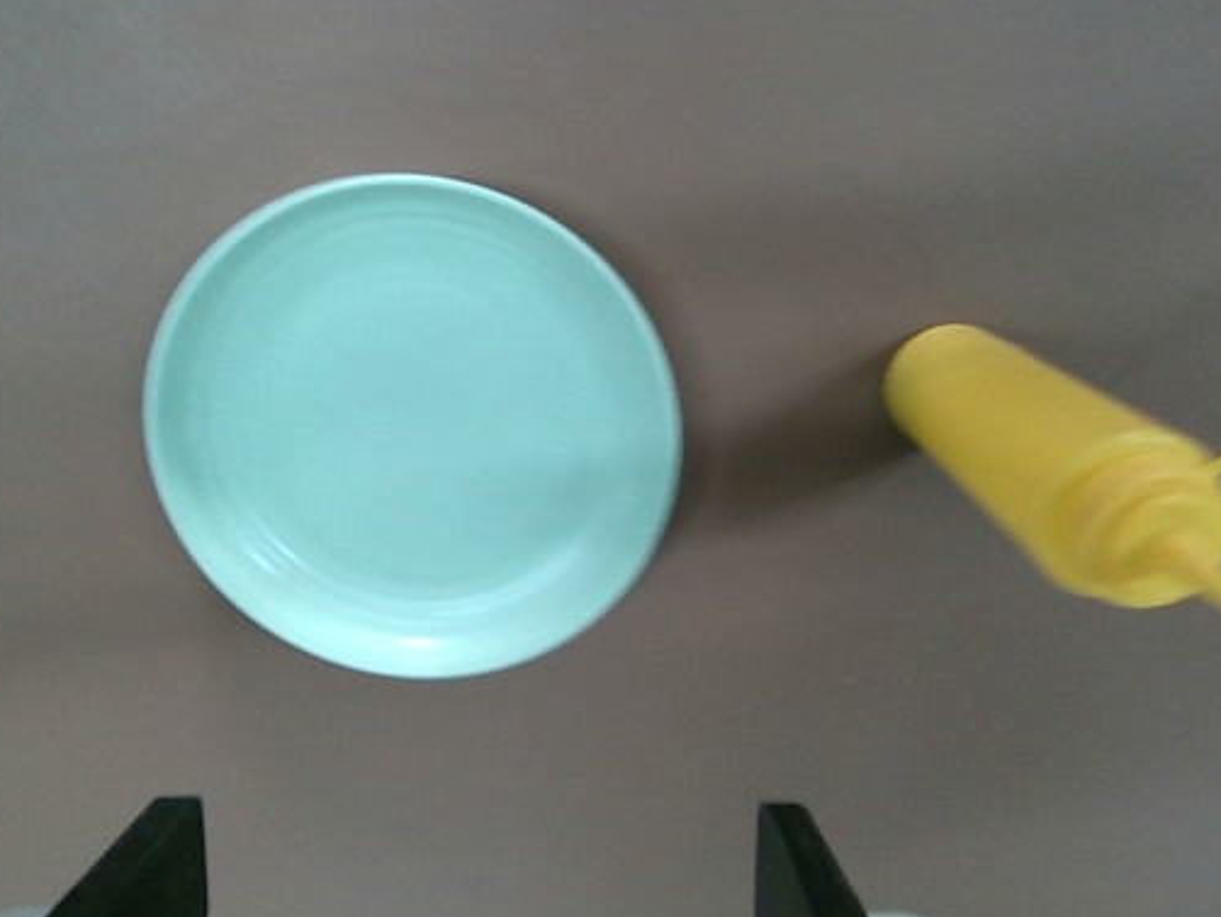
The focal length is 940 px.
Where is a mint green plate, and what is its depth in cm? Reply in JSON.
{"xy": [417, 424], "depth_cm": 37.4}
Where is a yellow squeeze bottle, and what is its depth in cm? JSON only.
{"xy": [1061, 480], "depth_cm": 24.8}
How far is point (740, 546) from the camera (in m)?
0.399
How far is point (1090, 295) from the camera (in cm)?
36.0
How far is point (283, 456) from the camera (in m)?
0.377
